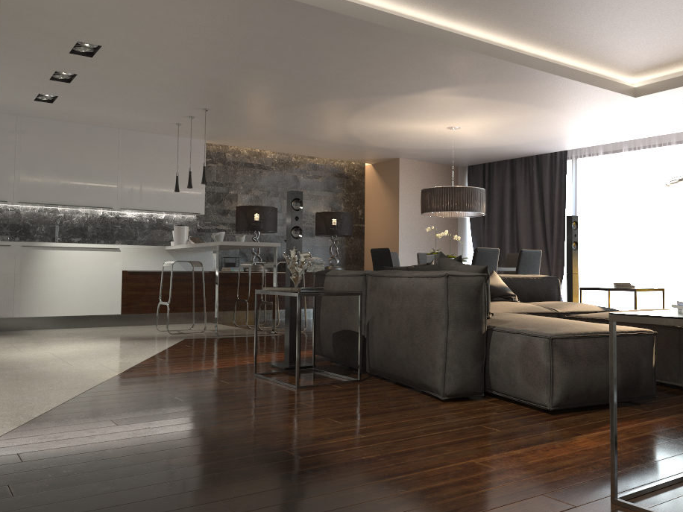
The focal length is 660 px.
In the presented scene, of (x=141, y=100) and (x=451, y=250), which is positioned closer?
(x=141, y=100)

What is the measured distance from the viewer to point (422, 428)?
2.87 m

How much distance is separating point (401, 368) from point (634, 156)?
6.71m

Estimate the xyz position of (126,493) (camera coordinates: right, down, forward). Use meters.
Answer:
(-0.65, 0.72, 2.08)

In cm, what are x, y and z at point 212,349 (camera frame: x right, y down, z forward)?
(-113, 82, 592)

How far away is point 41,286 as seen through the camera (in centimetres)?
786

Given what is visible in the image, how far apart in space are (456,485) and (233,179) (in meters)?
8.21

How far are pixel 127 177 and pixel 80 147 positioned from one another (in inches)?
25.4

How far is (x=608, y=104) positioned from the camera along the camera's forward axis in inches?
266

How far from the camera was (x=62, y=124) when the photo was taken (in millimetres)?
8327

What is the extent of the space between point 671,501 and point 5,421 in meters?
2.75

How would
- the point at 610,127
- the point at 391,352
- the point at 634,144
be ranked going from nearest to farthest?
the point at 391,352 < the point at 610,127 < the point at 634,144

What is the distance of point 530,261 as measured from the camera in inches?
291

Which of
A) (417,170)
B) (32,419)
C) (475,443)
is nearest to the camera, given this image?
(475,443)

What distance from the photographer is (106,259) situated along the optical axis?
27.0 ft

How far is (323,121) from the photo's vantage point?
789 centimetres

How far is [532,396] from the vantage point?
10.5 ft

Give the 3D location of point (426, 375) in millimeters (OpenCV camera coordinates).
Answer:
(461, 654, 3563)

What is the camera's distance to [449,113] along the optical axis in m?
7.34

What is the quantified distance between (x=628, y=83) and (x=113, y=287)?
20.9 feet

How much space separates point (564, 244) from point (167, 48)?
6.53m

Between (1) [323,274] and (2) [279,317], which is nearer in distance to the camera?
(1) [323,274]

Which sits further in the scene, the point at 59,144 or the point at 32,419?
the point at 59,144
